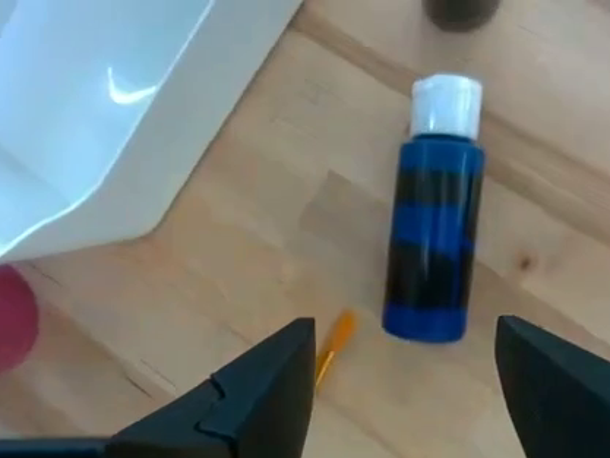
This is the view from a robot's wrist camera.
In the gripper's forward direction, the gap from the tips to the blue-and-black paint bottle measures 3 inches.
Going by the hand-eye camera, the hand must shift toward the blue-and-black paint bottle up.
